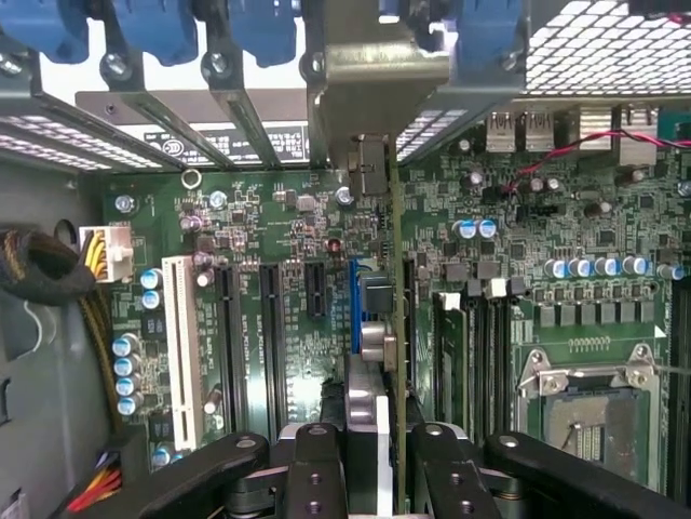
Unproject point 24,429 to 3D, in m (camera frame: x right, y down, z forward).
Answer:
(-0.112, 0.058, 0.147)

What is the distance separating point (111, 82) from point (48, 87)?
1.4 centimetres

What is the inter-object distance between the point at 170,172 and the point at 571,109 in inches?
7.00

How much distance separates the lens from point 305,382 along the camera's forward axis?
204mm

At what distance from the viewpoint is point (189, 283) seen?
0.621 feet

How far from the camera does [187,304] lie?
0.187 metres

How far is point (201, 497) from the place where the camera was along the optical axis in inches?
3.34

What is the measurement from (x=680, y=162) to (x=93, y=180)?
281 millimetres

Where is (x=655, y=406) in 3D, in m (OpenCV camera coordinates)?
(0.161, 0.073, 0.217)

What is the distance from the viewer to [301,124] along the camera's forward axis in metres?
0.126

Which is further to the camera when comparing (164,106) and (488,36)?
(164,106)

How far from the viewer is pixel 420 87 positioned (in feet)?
0.293

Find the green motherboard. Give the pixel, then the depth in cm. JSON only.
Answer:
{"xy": [270, 313], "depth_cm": 19.9}

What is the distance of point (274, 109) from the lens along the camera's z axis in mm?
109

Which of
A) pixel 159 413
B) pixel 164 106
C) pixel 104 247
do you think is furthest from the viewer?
pixel 159 413

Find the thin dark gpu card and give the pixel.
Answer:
(380, 357)

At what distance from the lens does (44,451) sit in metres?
0.157

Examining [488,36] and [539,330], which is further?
[539,330]
